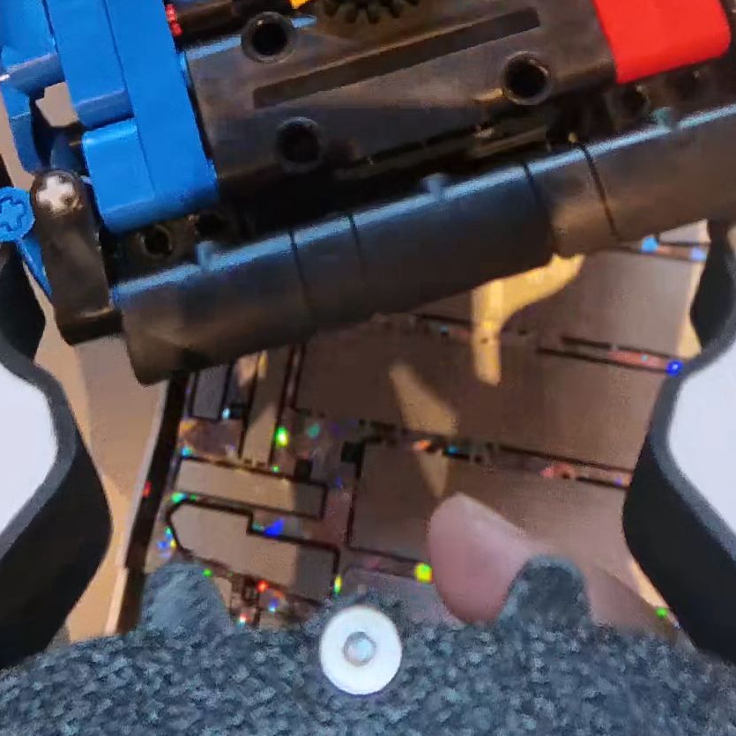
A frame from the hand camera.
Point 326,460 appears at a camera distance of 0.17 m.
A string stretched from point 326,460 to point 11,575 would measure 0.10 m.
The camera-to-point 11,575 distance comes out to 0.07 m.
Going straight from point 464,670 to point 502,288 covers 0.11 m.
